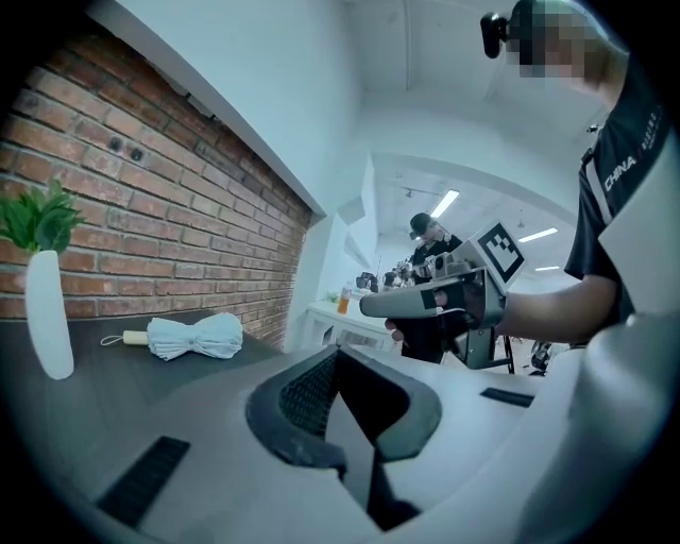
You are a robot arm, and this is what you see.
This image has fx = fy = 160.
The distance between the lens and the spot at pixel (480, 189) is 229.1 cm.
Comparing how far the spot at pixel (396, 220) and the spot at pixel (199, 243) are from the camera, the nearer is the spot at pixel (199, 243).
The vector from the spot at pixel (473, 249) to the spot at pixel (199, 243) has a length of 72.4 cm.
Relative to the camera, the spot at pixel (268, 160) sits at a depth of 58.8 cm.
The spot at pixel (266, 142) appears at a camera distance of 47.3 cm.
